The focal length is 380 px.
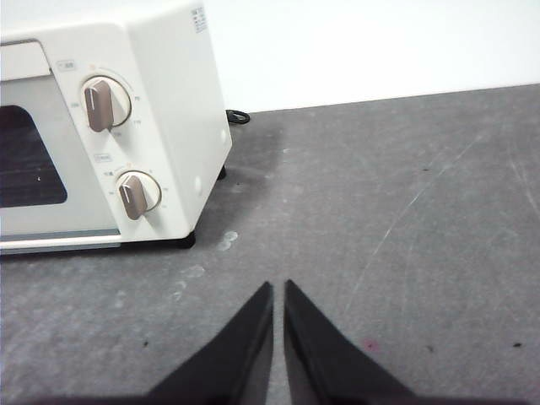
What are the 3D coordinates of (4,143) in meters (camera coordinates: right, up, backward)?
(-0.218, 0.046, -0.306)

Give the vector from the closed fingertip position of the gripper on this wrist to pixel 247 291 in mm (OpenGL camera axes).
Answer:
(-25, -44, -187)

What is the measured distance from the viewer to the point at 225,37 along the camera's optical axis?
0.64 metres

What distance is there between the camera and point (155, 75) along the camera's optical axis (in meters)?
0.28

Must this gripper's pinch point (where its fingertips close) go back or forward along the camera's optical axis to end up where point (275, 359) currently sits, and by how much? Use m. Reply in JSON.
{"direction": "forward", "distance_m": 0.129}

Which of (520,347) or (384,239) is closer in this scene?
(520,347)

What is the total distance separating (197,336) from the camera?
0.910ft

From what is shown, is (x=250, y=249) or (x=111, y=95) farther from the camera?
(x=250, y=249)

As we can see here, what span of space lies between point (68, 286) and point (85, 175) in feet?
0.35

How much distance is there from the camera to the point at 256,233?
1.242 feet

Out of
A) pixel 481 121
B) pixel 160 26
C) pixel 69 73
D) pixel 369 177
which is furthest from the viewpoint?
pixel 481 121

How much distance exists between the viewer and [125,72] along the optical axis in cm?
26.3

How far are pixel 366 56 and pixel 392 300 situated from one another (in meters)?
0.48

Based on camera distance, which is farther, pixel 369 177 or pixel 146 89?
pixel 369 177

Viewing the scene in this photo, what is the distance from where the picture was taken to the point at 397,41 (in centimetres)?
62.8

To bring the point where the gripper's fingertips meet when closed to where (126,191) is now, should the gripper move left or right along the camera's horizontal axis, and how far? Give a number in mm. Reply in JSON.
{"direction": "left", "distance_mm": 117}

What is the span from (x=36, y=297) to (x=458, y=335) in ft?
1.12

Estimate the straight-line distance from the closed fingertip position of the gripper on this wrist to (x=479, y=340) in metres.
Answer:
0.19

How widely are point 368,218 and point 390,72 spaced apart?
1.251 ft

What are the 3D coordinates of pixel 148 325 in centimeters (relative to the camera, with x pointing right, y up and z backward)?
(-9.8, -9.5, -29.2)

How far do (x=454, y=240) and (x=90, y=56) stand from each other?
318 millimetres

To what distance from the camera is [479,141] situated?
49.2cm

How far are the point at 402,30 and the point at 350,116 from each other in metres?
0.16

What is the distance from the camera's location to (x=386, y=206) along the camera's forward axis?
390 millimetres

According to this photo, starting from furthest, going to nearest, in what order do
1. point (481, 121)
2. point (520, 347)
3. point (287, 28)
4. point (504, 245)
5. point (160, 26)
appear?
point (287, 28), point (481, 121), point (504, 245), point (160, 26), point (520, 347)

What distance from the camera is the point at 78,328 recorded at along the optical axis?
0.30 metres

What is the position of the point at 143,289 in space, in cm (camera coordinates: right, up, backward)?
(-11.4, -7.6, -32.7)
